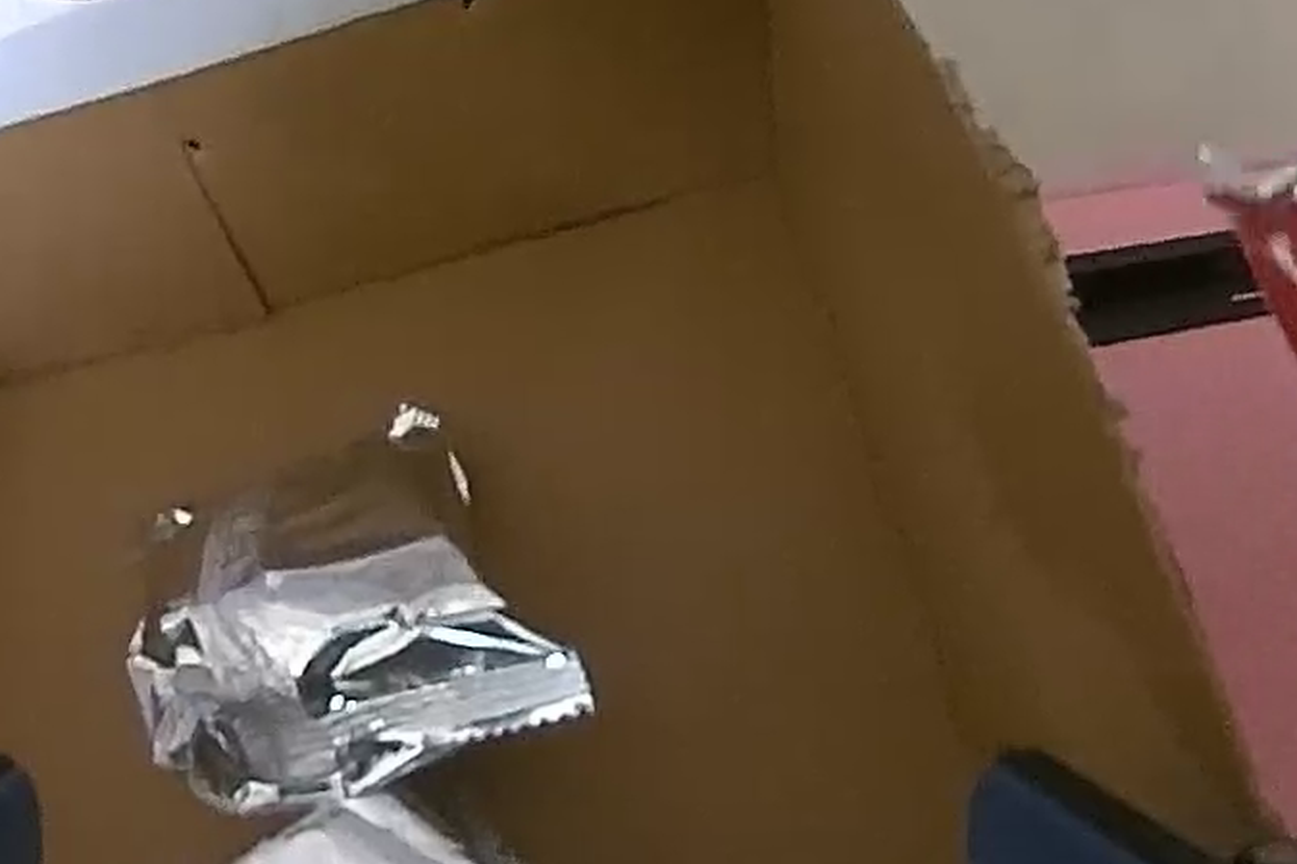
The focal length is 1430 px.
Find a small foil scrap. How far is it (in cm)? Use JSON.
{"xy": [328, 647], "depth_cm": 21.5}
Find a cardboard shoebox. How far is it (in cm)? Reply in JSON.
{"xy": [530, 108], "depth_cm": 27.8}
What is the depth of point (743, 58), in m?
0.28
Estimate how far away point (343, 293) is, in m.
0.32
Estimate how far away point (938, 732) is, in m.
0.24
